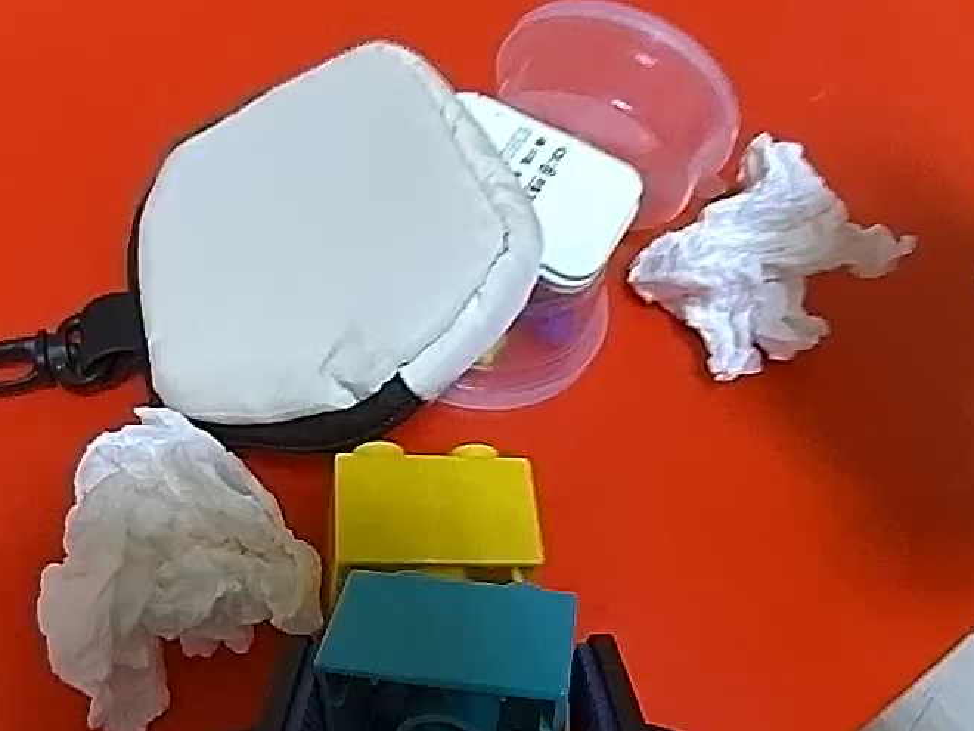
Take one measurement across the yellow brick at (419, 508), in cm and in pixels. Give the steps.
Physical span ≈ 3.2 cm
Edge pixels: (332, 508), (537, 508)
Span in pixels = 537 - 332 = 205 px
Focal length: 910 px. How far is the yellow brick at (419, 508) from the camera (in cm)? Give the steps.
Distance from the camera = focal length * physical span / span in pixels = 910 * 3.2 / 205 = 14.2 cm
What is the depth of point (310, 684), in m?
0.107
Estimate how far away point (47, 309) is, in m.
0.183
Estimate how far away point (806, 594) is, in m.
0.180
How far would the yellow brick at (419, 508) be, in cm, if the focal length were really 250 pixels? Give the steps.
Distance from the camera = focal length * physical span / span in pixels = 250 * 3.2 / 205 = 3.9 cm
